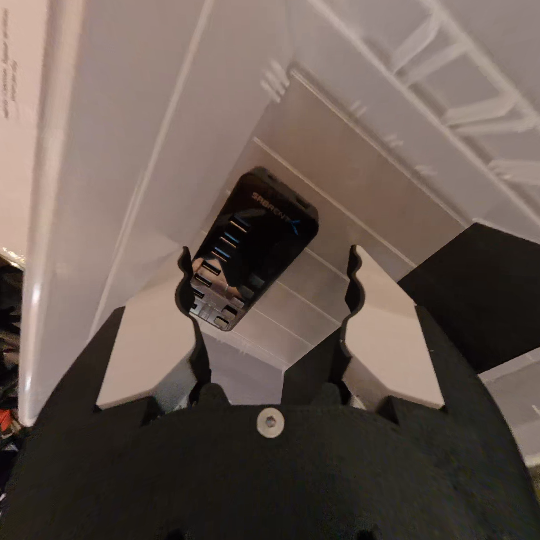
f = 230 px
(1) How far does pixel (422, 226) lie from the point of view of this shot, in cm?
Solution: Close to 13.6 centimeters.
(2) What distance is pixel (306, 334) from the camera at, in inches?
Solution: About 7.6 inches from the camera.
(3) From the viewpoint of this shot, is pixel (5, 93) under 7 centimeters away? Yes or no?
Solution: No.
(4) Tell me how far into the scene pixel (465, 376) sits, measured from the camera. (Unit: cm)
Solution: Estimated at 6.3 centimeters.
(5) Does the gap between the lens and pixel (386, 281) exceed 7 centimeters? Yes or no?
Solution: Yes.
